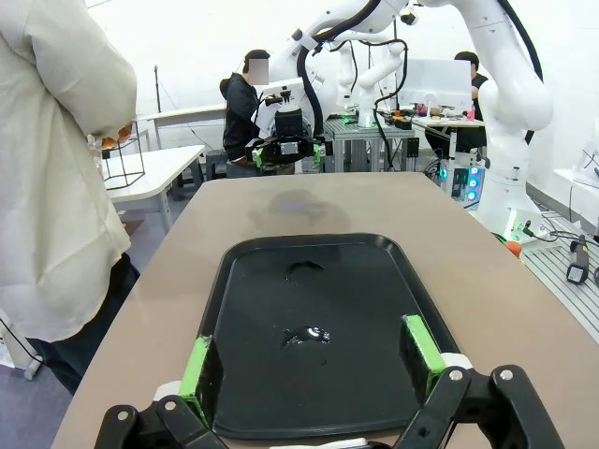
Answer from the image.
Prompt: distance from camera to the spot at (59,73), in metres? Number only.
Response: 0.291

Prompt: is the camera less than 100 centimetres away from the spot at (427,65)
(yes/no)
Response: No.

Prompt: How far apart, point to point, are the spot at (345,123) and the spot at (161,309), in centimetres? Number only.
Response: 238.2

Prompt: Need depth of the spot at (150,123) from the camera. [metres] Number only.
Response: 3.465

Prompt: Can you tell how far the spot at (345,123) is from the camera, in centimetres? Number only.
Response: 250.3

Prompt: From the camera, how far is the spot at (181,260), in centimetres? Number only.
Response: 50.8

